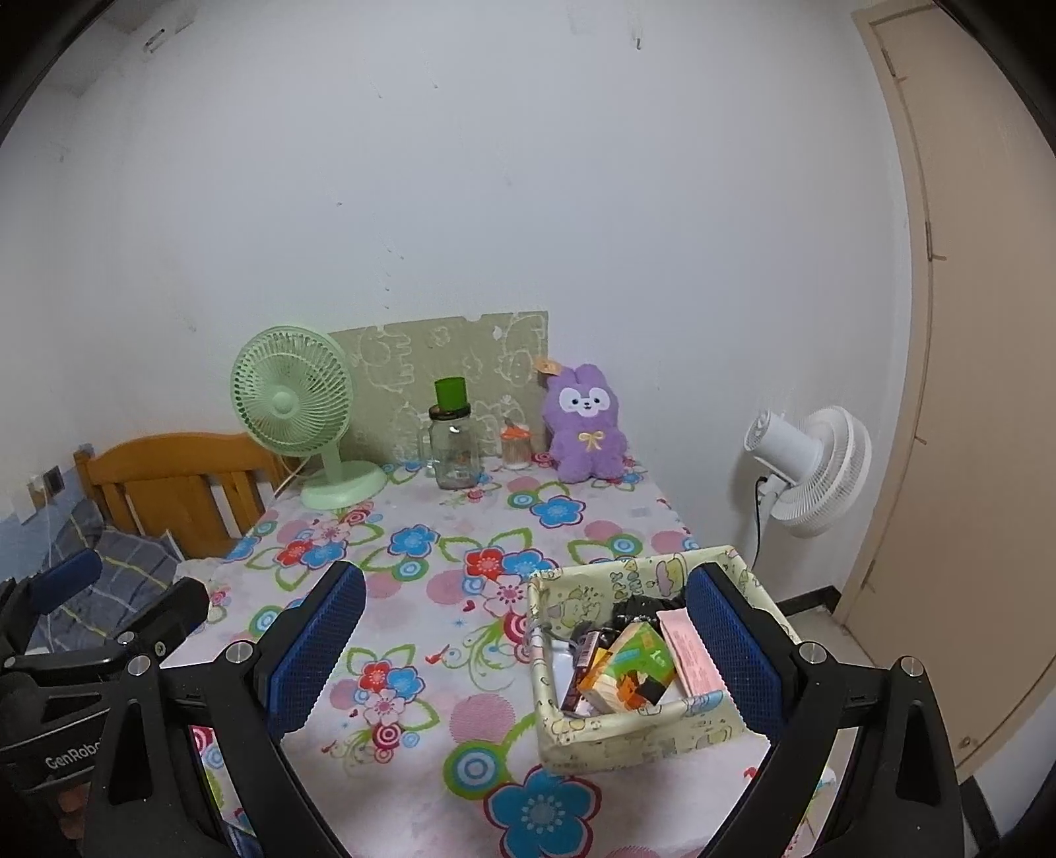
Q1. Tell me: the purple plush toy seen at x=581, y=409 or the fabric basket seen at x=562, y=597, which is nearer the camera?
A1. fabric basket

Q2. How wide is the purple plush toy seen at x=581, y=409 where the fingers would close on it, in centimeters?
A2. 12.0

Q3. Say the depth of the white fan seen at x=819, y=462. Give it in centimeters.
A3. 65.1

